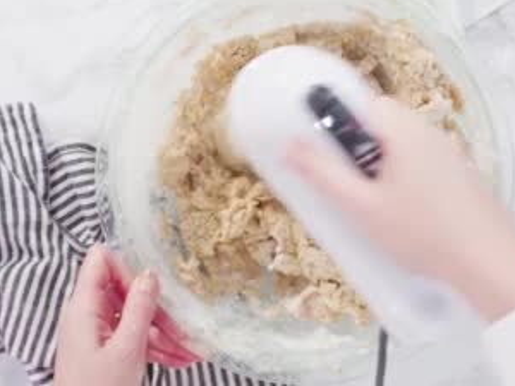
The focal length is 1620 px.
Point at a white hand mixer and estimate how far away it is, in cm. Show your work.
Pixel: (339, 132)
Edges: (260, 57), (428, 342)
Span in pixels = sqrt((428 - 260)**2 + (342 - 57)**2) = 331 px
Real span ~ 19.3 cm
Distance = focal length * real span / span in pixels = 1620 * 19.3 / 331 = 94.5 cm
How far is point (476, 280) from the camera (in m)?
0.904
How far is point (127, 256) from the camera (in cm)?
114.0
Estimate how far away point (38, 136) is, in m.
1.186
